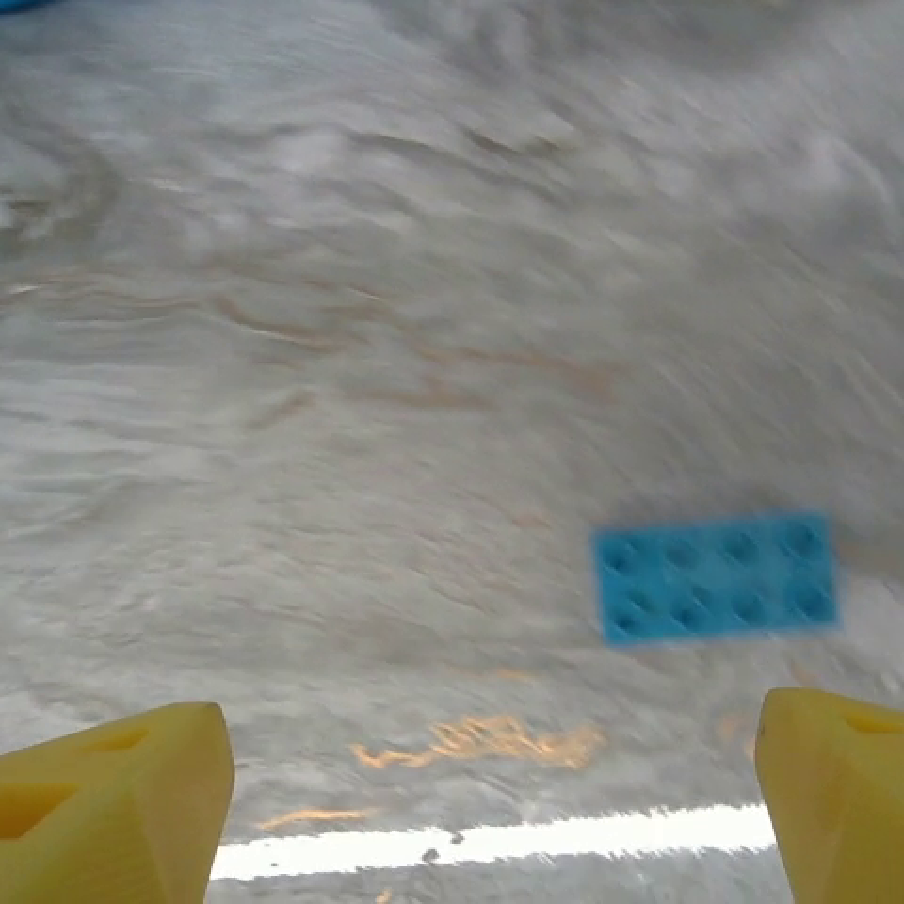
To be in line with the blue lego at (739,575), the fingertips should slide 6.8cm right.
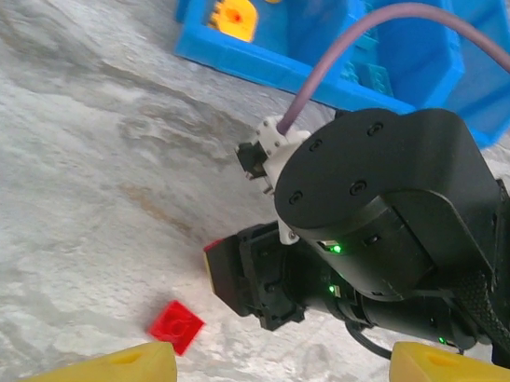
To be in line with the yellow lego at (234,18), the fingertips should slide 5.0cm left.
